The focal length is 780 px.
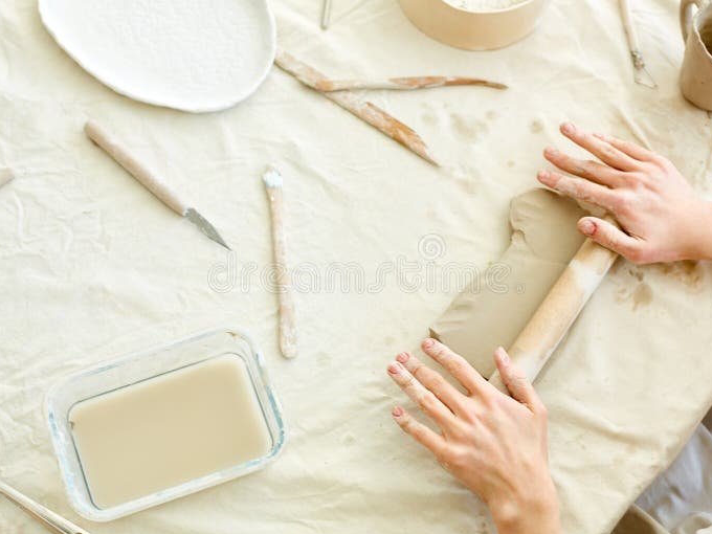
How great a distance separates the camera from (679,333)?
39.5 inches

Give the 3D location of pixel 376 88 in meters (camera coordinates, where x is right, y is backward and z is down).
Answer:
(0.03, -1.13, -0.26)

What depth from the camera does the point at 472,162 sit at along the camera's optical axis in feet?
3.61

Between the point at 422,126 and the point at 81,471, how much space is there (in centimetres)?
63

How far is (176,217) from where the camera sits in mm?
1034

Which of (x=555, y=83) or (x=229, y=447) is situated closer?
(x=229, y=447)

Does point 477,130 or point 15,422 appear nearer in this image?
point 15,422

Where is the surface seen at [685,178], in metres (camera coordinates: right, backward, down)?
(0.46, -1.09, -0.12)

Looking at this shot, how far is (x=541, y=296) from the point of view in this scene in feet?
3.25

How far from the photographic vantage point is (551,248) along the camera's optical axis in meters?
1.02

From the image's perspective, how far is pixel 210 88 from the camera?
1097 millimetres

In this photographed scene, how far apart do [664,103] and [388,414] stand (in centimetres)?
62

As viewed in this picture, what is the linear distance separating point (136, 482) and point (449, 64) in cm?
72

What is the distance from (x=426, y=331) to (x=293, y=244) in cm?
21

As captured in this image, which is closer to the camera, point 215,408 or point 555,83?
point 215,408

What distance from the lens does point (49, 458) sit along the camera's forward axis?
0.91 metres

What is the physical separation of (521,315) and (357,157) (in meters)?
0.32

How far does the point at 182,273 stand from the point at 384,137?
0.34m

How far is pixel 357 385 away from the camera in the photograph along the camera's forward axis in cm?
98

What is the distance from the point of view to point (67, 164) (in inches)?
41.2

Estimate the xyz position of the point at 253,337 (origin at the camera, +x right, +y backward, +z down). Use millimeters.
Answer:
(-128, -980, 88)
